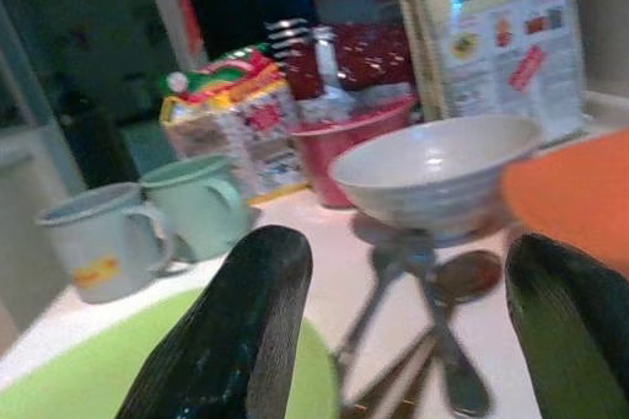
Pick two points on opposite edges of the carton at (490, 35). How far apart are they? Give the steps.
True span ≈ 15.4 cm
Opposite edges: (411, 46), (579, 23)
Span in pixels = √((579 - 411)² + (46 - 23)²) = 170 px
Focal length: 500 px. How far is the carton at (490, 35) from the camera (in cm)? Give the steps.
Depth = focal length · true span / span in pixels = 500 · 15.4 / 170 = 45.3 cm
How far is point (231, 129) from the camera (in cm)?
52.7
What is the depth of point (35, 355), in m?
0.351
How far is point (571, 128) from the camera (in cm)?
48.6
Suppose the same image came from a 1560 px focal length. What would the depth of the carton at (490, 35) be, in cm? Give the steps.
Depth = focal length · true span / span in pixels = 1560 · 15.4 / 170 = 141.3 cm
